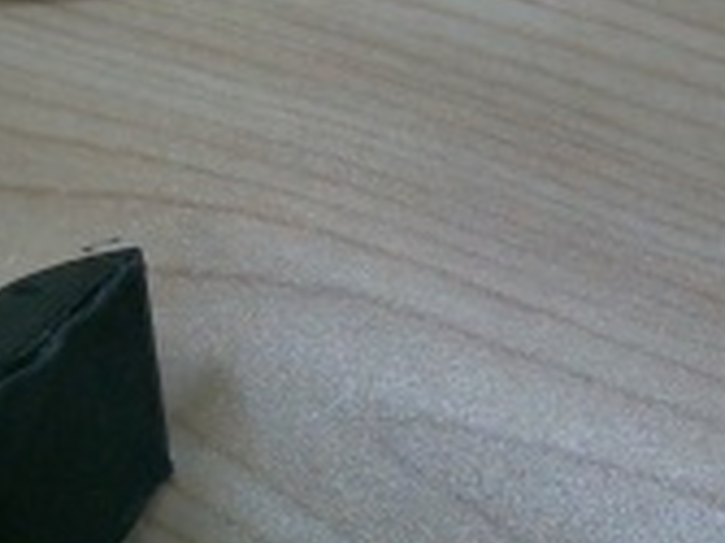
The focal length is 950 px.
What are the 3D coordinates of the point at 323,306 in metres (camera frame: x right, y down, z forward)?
(-0.004, 0.004, 0.105)

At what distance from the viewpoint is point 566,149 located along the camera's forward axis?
0.352ft

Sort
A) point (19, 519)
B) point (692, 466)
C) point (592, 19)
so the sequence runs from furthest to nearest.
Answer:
point (592, 19) > point (692, 466) > point (19, 519)

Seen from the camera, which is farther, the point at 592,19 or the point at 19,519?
the point at 592,19

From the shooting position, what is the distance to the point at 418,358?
0.100 meters

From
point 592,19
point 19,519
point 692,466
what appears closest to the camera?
point 19,519

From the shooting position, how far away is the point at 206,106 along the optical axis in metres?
0.117

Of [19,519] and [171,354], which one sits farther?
[171,354]

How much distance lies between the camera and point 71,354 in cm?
7.6

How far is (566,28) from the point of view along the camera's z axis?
0.114 metres

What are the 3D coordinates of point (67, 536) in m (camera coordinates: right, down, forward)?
(-0.021, 0.020, 0.076)

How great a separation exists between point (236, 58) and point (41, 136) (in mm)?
24

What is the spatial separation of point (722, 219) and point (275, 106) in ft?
0.178

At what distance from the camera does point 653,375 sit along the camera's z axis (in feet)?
0.313

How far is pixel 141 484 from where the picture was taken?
0.090m

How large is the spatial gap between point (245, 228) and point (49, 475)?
0.137 feet

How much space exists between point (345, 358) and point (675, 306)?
0.117 ft

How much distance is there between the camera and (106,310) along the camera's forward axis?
0.079 metres

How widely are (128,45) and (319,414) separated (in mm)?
54

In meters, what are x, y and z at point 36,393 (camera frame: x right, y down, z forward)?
(-0.022, 0.008, 0.072)

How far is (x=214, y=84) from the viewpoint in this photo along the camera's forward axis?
118mm
